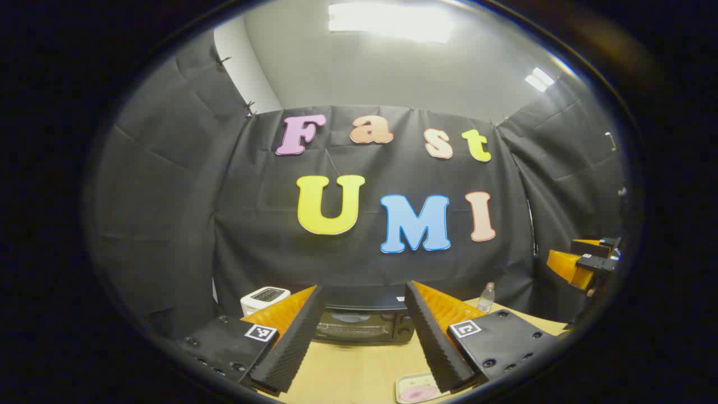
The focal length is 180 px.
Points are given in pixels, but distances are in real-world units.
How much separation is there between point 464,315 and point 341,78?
272.1cm

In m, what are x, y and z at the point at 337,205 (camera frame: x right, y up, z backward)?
(-0.109, 0.004, -0.900)

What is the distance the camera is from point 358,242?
2.773ft

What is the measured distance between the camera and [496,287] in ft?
2.417

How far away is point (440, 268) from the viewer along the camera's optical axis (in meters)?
0.811

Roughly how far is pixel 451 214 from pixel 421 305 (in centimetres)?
90.9

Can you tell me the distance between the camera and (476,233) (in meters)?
0.851

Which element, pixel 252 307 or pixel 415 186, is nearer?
pixel 252 307

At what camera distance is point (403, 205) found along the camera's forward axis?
90.0cm

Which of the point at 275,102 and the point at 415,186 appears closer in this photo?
the point at 415,186

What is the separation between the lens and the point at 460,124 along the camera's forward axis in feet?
3.671

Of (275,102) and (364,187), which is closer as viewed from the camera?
(364,187)

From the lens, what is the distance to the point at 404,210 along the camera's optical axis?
0.891 meters

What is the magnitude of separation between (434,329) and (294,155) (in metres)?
1.126

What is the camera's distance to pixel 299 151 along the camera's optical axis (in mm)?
1026

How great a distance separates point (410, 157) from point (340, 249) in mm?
710

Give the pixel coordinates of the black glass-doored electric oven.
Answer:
(362, 322)

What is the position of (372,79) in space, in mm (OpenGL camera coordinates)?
(169, 1908, -1840)
